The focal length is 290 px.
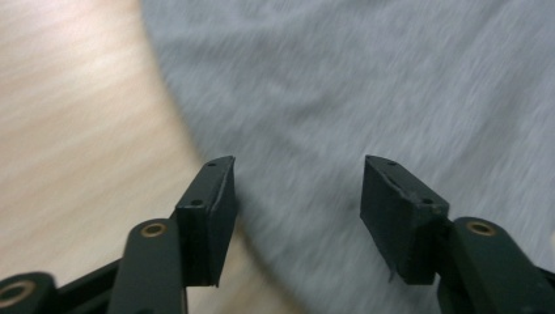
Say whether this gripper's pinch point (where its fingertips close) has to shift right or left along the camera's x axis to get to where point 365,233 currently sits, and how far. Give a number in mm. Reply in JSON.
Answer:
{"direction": "right", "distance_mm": 20}

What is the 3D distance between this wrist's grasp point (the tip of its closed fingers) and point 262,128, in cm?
2.5

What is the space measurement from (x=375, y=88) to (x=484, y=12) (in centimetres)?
10.6

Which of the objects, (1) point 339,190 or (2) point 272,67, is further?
(2) point 272,67

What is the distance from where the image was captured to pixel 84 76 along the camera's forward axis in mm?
149

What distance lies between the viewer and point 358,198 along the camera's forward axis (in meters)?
0.101

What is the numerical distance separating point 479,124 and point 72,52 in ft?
0.692

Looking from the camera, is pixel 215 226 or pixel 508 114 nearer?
pixel 215 226

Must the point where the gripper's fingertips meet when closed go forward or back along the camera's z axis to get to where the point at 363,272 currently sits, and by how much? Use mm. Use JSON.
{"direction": "back", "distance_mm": 25}

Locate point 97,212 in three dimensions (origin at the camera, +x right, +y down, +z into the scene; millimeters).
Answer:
(-73, 22, 114)

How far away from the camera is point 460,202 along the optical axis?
101mm

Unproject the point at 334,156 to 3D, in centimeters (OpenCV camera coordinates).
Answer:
(2.2, 0.0, 11.2)

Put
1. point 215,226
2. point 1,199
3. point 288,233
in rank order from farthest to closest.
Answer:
point 1,199
point 288,233
point 215,226

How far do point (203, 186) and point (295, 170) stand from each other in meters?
0.040

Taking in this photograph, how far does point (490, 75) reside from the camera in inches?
5.83

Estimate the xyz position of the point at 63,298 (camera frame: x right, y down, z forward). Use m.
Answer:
(-0.043, 0.028, 0.057)

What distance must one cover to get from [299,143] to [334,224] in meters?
0.036

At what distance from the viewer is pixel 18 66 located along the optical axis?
15.1cm

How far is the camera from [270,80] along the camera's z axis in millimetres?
138

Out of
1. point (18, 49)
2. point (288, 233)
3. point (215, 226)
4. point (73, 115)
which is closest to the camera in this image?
point (215, 226)

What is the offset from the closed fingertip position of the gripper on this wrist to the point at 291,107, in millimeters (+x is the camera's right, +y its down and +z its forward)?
(-4, -29, 12)

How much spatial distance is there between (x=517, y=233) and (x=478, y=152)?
0.111ft

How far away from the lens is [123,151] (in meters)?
0.128

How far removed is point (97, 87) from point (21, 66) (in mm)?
46

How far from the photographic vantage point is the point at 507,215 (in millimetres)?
99

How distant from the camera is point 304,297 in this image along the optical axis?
85 mm

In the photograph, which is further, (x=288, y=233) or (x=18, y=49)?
(x=18, y=49)
